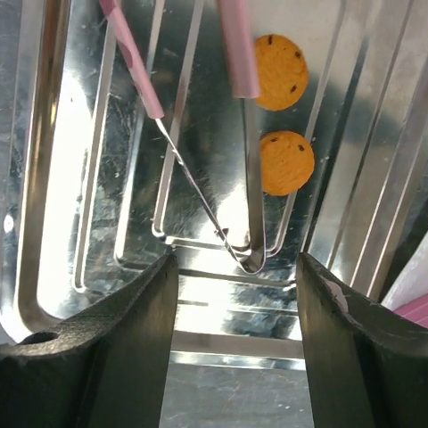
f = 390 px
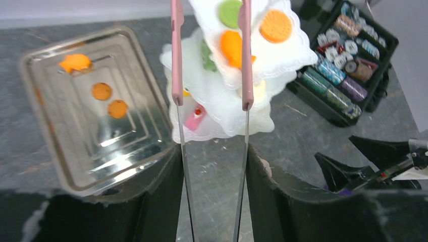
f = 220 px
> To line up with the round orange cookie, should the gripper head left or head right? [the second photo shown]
Left
